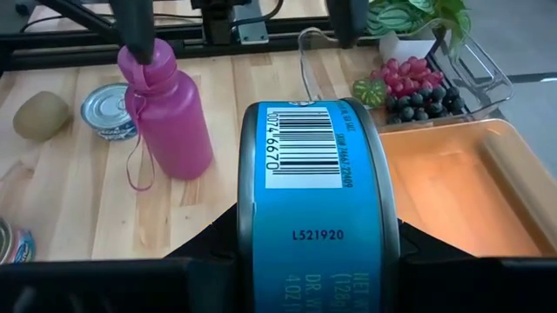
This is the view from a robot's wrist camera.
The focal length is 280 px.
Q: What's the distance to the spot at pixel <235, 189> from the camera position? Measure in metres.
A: ~0.374 metres
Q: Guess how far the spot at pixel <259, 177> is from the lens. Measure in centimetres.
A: ~6.2 centimetres
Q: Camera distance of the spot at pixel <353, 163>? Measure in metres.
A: ~0.064 metres
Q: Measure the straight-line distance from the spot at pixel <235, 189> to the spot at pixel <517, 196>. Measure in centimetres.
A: ~37.1 centimetres
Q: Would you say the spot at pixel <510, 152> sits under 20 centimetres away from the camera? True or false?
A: false
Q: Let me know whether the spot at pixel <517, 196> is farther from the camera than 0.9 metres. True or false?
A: false
